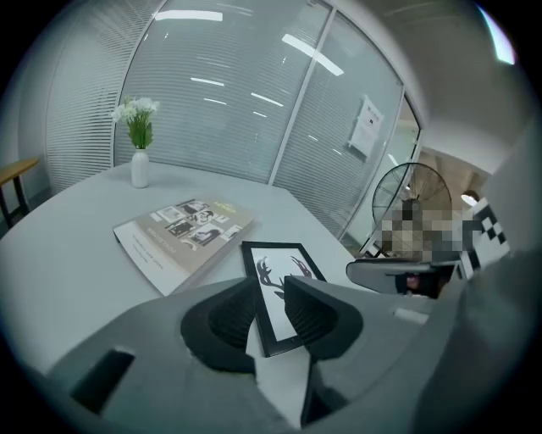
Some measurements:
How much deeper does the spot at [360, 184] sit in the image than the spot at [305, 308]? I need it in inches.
41.6
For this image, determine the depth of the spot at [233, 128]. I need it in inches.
24.6
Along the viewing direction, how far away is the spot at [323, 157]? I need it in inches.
34.4
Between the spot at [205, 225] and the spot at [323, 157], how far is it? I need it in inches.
37.2
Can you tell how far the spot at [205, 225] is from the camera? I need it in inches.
9.0
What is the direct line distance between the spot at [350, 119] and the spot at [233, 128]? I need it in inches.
34.4
